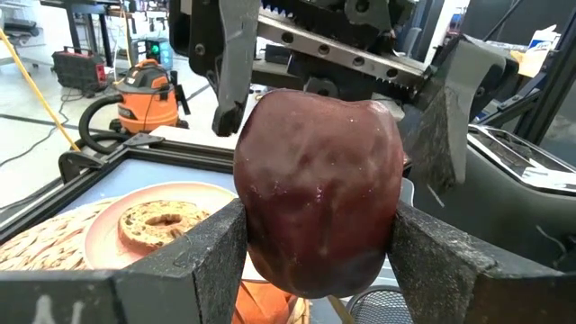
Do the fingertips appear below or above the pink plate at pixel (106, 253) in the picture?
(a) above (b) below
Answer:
a
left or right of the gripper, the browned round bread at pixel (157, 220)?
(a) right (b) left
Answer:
b
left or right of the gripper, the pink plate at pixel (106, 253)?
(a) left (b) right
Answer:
a
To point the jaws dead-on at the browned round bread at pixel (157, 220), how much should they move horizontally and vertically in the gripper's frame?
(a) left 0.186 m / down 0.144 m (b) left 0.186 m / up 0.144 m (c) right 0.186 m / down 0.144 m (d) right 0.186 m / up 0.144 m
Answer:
a
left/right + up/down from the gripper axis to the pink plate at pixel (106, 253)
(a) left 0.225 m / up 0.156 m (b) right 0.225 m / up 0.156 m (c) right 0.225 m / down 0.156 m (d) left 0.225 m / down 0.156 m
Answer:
d
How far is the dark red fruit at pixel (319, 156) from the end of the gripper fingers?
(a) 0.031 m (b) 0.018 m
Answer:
a
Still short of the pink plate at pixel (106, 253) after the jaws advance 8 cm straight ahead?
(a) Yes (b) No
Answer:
a
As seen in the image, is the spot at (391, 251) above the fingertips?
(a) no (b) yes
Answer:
a
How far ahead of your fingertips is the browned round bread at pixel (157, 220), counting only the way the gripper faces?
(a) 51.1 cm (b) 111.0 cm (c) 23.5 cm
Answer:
c
